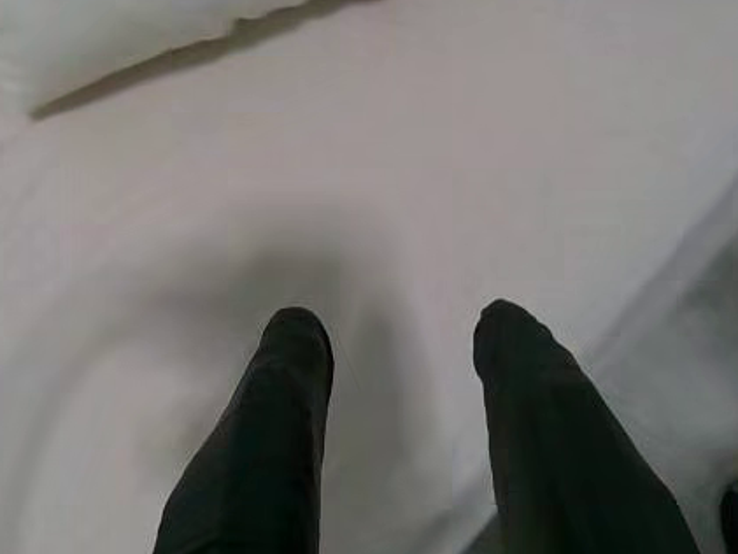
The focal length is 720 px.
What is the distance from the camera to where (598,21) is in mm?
244

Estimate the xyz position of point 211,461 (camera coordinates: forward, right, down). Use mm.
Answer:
(71, -16, 18)

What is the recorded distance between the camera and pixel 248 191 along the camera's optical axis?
0.797ft

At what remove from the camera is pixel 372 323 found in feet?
0.760

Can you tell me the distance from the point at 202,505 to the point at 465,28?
0.215 metres

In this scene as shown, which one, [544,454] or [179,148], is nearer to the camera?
[544,454]

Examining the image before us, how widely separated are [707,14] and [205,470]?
0.247 m

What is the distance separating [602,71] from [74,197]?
7.25 inches

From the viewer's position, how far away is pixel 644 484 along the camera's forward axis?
69 mm

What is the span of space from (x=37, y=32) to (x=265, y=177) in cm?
8.5

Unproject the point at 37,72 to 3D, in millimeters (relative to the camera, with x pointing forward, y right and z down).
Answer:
(229, -109, -67)

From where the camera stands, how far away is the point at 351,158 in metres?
0.243

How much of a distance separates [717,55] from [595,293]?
0.313 ft

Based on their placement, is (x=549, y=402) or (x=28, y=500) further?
(x=28, y=500)

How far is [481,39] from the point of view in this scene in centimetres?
24.5

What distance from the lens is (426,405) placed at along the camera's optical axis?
22.5cm

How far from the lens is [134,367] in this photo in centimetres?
23.1

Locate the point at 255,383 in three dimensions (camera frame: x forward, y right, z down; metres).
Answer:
(0.081, -0.013, 0.012)

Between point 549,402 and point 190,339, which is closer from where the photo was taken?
point 549,402

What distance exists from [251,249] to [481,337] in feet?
0.486

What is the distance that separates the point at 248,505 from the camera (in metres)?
0.066
